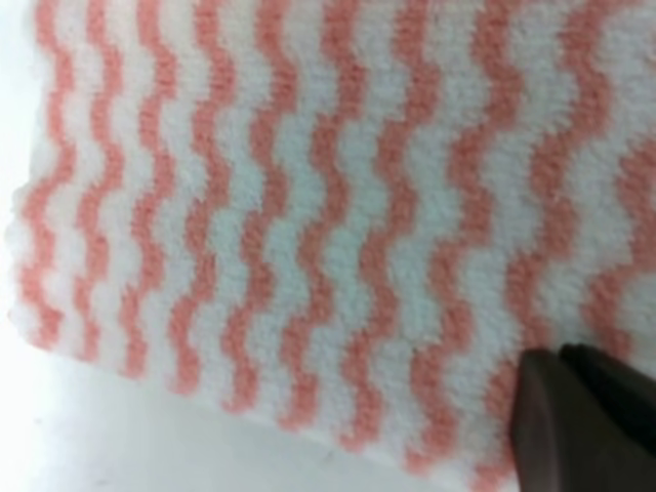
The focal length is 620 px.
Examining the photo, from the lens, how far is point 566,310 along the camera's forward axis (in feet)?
0.411

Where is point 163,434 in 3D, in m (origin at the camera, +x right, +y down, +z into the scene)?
(-0.039, 0.044, 0.162)

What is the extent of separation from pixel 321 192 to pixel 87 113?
69 mm

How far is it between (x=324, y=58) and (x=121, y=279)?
7.5cm

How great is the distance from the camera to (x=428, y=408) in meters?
0.136

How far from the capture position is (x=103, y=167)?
163 millimetres

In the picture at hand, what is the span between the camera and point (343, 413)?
0.471ft

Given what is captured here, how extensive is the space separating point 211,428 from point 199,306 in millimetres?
31

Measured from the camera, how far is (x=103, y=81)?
161mm

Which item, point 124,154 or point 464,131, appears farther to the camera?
point 124,154

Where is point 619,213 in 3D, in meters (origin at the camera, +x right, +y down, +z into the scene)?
(0.058, -0.010, 0.120)

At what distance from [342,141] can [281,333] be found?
0.153 ft

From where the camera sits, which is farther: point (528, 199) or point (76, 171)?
point (76, 171)

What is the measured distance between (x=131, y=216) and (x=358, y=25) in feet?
0.238

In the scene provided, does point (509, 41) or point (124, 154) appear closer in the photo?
point (509, 41)

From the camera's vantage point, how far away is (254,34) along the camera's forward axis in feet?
0.473

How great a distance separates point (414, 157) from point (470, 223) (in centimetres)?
1.9

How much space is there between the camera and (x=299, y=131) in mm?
143

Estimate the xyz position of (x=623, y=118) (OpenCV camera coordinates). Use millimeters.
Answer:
(58, -28, 119)

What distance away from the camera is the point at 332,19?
0.137m

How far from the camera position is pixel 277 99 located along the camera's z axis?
0.144 metres
